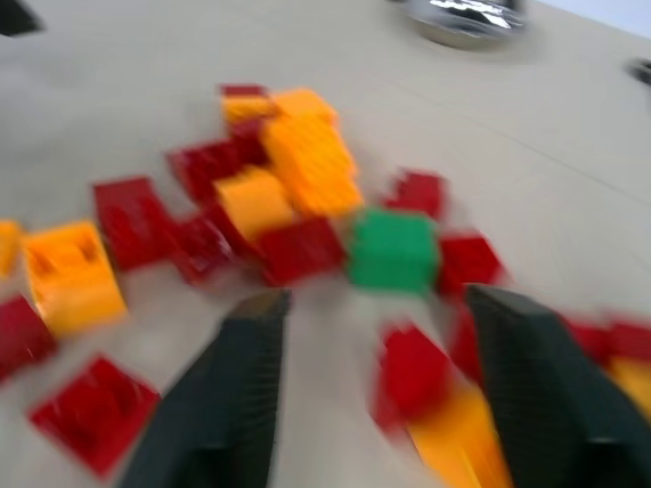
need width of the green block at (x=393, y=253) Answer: 1.7 inches
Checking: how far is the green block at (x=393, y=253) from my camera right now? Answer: 8.8 inches
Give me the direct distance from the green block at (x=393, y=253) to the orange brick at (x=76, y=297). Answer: 5.7 inches
